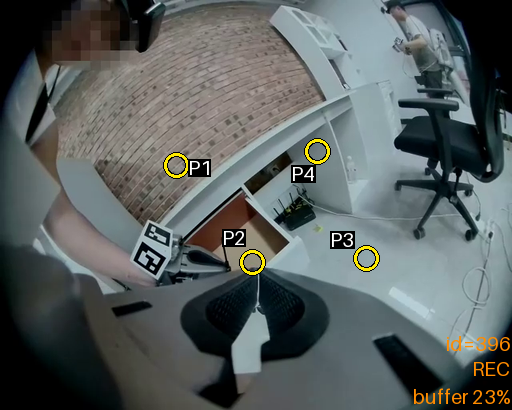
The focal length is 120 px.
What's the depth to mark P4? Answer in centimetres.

67.2 centimeters

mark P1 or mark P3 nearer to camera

mark P3

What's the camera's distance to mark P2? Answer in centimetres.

39.2 centimeters

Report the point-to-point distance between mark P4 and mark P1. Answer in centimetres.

95.8 centimeters

